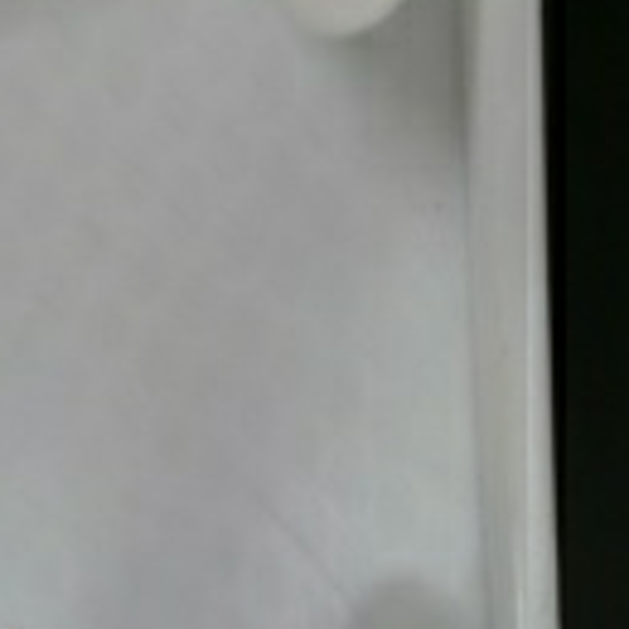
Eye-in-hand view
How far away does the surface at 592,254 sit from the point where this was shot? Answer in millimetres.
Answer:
The depth is 141 millimeters.
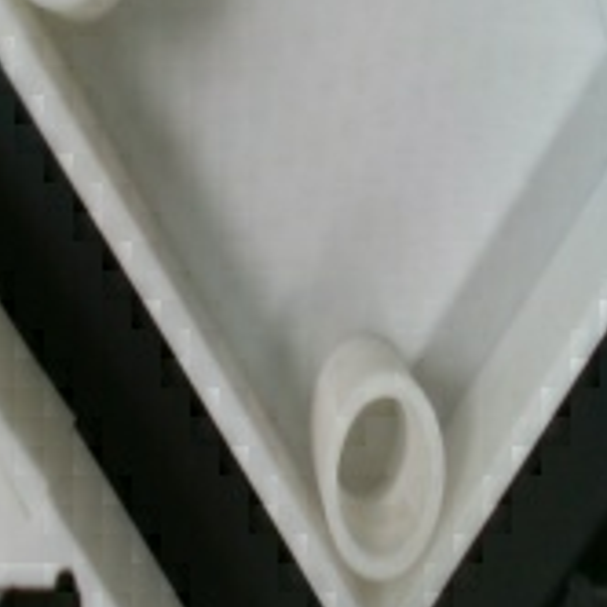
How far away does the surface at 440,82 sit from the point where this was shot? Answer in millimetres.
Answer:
The depth is 169 millimeters.
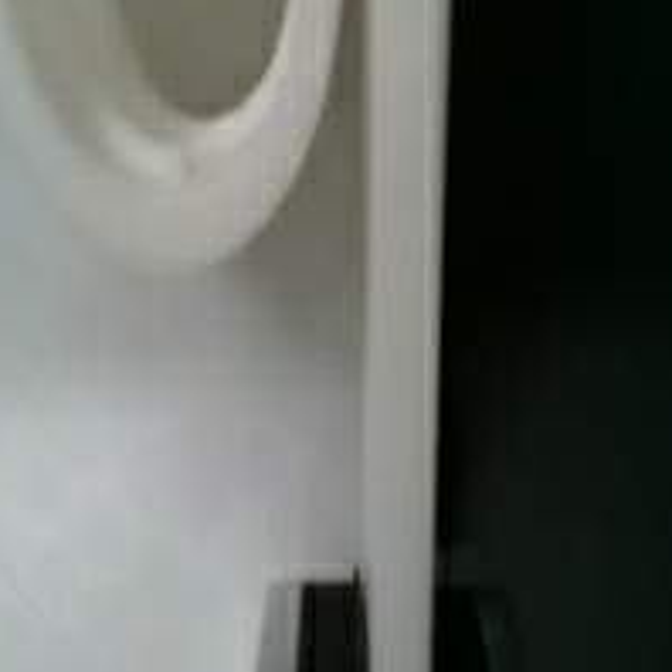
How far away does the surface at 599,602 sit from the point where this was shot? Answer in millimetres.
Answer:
The depth is 98 millimeters.
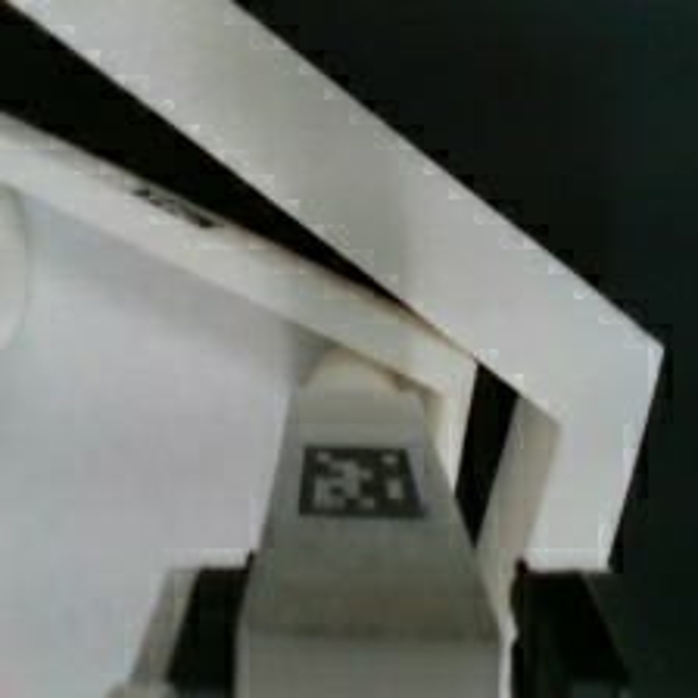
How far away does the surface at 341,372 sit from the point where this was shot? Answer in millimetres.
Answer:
The depth is 129 millimeters.
